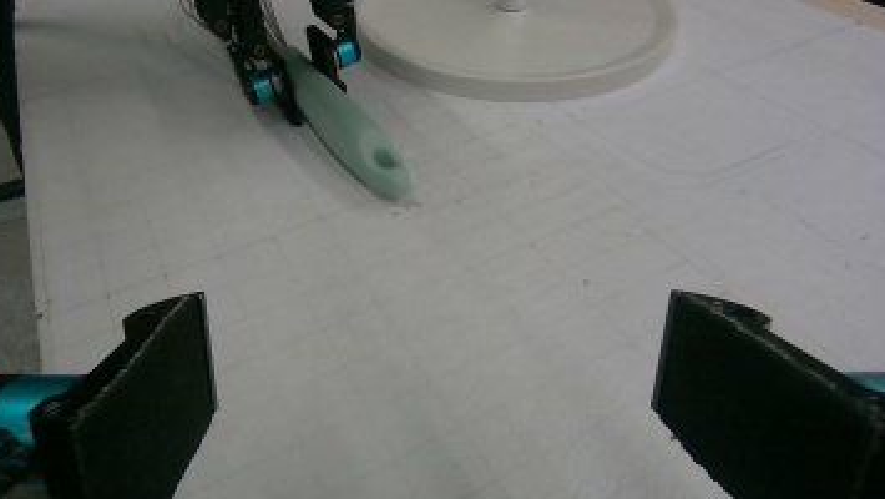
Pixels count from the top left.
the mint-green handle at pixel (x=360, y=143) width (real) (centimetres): 2.3
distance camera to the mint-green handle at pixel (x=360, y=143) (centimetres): 25.0
